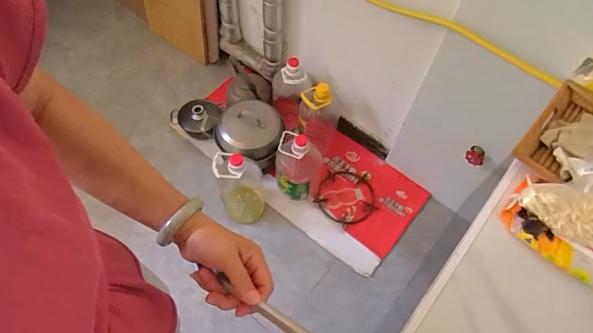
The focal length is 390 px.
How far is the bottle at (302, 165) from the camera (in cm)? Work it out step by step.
Opposite edges: (298, 133), (298, 200)
Physical span: about 23.0 cm
Span in the image = 200 - 133 = 67 px
Distance from the camera = focal length * physical span / span in the image = 390 * 23.0 / 67 = 133.9 cm
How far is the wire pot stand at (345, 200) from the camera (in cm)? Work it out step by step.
Opposite edges: (313, 200), (377, 200)
Physical span: about 23.6 cm
Span in the image = 377 - 313 = 64 px
Distance from the camera = focal length * physical span / span in the image = 390 * 23.6 / 64 = 143.8 cm
